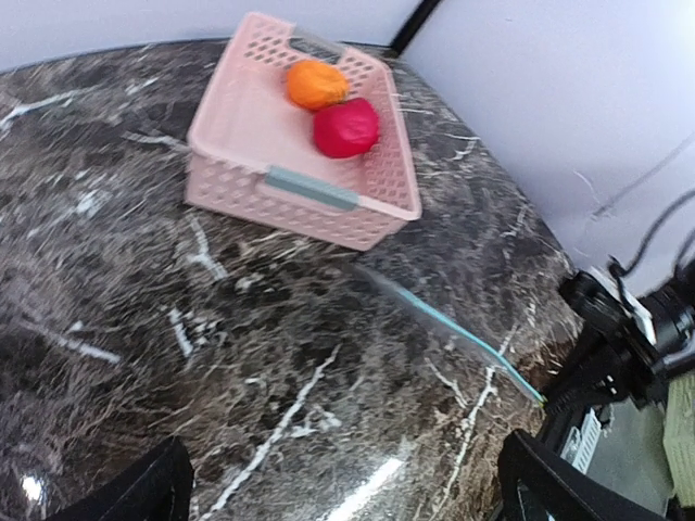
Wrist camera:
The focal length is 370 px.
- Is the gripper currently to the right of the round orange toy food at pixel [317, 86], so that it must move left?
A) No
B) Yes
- B)
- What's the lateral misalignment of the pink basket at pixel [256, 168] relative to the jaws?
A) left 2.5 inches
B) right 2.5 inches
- A)
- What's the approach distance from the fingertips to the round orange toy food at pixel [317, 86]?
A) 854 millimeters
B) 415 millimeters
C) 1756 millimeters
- B)
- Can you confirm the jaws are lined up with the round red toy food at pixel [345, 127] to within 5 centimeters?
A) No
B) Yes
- A)
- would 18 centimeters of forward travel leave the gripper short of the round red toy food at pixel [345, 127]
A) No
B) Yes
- B)
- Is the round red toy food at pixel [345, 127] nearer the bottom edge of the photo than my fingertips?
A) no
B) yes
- A)
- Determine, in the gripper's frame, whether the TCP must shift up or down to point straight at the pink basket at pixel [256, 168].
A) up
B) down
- A)
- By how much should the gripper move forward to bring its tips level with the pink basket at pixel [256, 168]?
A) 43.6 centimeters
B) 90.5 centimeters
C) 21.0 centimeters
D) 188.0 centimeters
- C)
